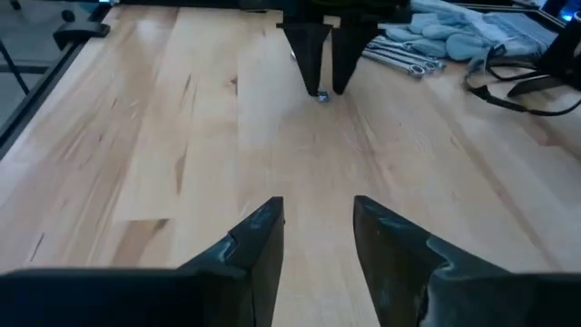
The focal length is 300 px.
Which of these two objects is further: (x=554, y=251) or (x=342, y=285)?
(x=554, y=251)

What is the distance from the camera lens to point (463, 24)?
1.453 feet

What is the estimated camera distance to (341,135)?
28.6 centimetres

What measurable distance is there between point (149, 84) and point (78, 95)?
6.7 centimetres

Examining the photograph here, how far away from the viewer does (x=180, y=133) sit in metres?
0.268

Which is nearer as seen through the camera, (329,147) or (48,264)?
(48,264)

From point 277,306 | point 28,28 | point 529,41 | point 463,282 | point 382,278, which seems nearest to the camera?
point 463,282

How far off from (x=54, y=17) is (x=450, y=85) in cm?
275.0

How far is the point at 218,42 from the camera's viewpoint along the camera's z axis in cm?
39.0

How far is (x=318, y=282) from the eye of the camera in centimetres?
18.8

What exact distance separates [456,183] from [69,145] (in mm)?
331

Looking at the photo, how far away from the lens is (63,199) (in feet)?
0.697

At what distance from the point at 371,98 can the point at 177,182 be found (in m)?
0.225

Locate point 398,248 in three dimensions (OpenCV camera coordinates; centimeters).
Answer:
(2.7, 2.1, 7.2)

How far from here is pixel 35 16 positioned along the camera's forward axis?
2.119 metres

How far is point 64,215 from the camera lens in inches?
8.01

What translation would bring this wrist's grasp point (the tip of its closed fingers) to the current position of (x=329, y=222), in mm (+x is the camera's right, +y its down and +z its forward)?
(20, 26, 111)

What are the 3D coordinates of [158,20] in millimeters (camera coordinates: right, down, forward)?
(-184, -200, 418)

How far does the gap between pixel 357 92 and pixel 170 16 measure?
0.298m

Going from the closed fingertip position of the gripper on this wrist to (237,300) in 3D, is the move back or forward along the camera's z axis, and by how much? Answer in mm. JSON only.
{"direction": "back", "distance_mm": 62}

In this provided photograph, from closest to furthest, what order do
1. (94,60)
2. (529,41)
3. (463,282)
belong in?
(463,282), (94,60), (529,41)

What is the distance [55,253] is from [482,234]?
11.66 inches

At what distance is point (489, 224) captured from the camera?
0.230 meters

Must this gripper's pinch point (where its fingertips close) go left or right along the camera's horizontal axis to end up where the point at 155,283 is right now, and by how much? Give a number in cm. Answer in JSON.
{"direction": "left", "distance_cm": 2.6}

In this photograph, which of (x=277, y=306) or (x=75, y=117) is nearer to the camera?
(x=277, y=306)

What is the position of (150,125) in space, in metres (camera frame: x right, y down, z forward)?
(-0.127, -0.033, 0.272)

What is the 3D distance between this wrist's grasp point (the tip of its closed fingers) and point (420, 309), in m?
0.051
